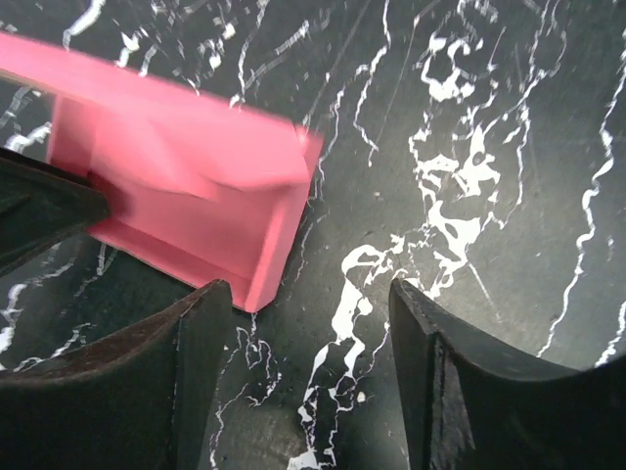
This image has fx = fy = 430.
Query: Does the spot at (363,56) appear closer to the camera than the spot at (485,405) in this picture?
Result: Nope
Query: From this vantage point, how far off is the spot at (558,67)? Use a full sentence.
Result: The depth of the spot at (558,67) is 23.1 cm.
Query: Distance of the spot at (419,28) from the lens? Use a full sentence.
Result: The camera sees the spot at (419,28) at a depth of 24.7 cm.
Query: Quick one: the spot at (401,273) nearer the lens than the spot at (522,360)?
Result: Nope
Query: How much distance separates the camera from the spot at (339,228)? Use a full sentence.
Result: Seen from the camera, the spot at (339,228) lies at a depth of 22.3 cm.
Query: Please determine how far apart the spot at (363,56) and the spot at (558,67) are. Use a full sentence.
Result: As the crow flies, the spot at (363,56) to the spot at (558,67) is 10.9 cm.
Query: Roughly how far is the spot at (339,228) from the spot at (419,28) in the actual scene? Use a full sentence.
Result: Between the spot at (339,228) and the spot at (419,28), the distance is 12.9 cm.
